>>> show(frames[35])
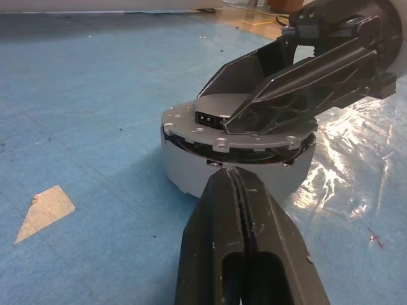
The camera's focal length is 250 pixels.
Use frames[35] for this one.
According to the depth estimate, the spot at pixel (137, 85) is 26.8 centimeters from the camera.
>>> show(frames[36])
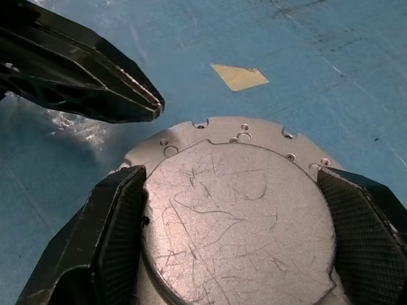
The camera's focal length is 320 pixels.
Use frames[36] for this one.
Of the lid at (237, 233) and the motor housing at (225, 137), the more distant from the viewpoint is the motor housing.
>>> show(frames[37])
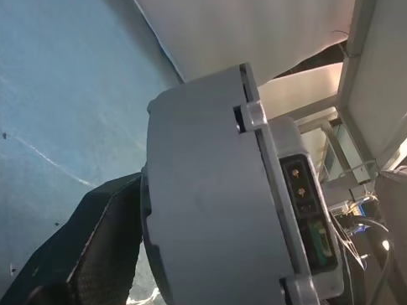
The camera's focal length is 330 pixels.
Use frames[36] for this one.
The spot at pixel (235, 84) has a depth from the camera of 19.0 centimeters.
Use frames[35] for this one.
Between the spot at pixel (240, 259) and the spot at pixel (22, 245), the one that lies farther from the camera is the spot at pixel (22, 245).
